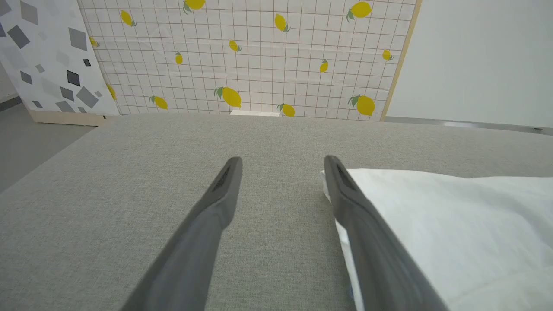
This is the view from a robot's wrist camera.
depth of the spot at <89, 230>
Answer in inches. 8.3
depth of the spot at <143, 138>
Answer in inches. 14.3
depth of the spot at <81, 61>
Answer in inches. 34.6
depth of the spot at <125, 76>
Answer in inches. 36.0
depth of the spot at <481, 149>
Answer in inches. 13.8
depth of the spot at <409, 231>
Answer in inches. 8.2
